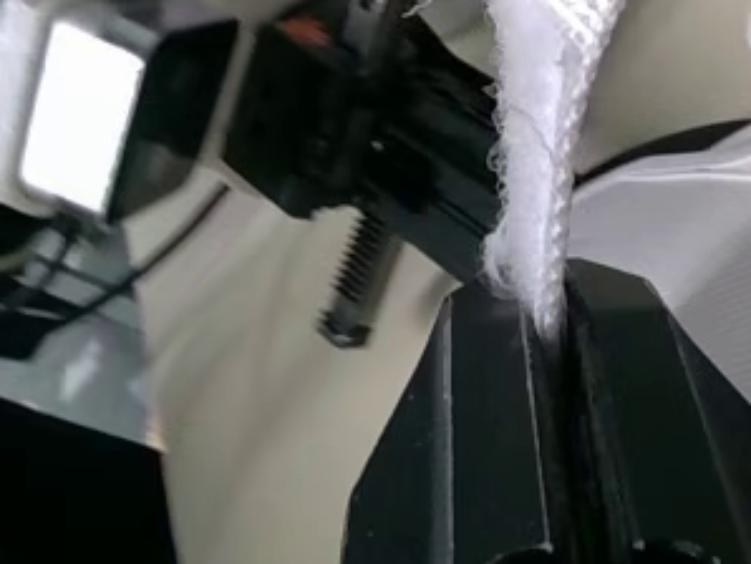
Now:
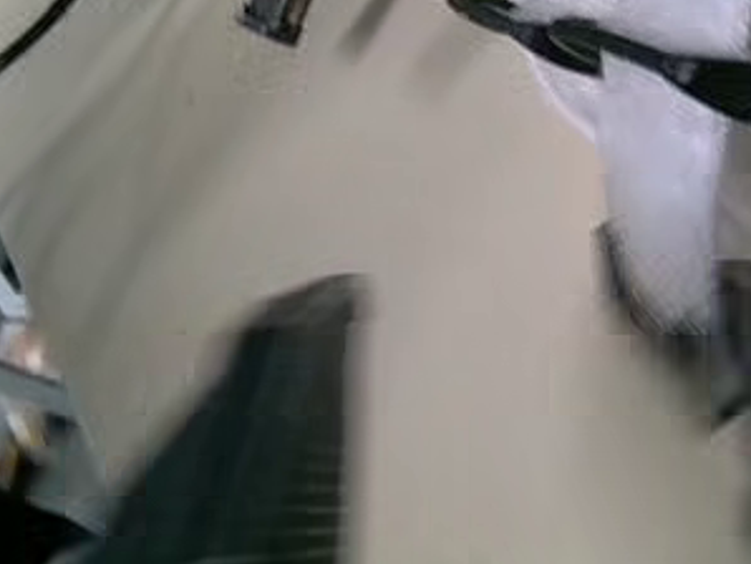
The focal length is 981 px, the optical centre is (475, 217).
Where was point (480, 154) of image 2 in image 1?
hidden
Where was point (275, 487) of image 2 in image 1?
on the gripper
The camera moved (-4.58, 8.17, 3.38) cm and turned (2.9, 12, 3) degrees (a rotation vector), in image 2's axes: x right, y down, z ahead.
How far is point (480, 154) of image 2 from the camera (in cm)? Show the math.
Match in image 1: hidden, so can't triangulate
Depth by eye ≈ 19.5 cm
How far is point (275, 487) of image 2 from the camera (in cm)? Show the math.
Match in image 1: it moves with the camera, so can't triangulate
Depth by eye ≈ 7.2 cm
